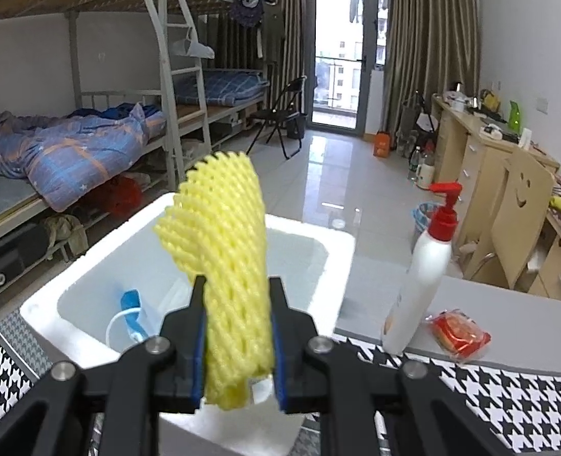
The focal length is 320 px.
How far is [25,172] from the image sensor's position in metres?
1.088

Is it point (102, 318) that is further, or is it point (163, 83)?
point (163, 83)

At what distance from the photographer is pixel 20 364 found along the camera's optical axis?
23.8 centimetres

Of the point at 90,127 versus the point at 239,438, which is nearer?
the point at 239,438

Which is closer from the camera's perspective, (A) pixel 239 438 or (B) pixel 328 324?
(A) pixel 239 438

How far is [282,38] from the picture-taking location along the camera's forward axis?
317.6cm

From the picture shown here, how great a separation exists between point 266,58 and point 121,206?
2.400 meters

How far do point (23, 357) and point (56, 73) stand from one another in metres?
2.412

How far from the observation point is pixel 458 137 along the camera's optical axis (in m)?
2.051

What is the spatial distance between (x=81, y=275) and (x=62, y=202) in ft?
3.948

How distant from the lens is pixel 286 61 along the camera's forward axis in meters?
3.318

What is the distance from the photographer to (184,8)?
1.591 m

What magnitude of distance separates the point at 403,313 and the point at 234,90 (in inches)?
122.43

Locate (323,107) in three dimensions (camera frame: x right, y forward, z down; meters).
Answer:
(0.566, 3.712, -1.495)

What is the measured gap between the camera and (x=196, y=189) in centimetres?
13.7

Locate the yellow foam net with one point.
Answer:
(223, 261)

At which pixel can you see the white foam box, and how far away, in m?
[52, 297], 0.151 m

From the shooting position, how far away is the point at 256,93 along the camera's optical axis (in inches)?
127.29

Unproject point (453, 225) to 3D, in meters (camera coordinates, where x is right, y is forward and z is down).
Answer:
(0.157, 0.254, 0.000)
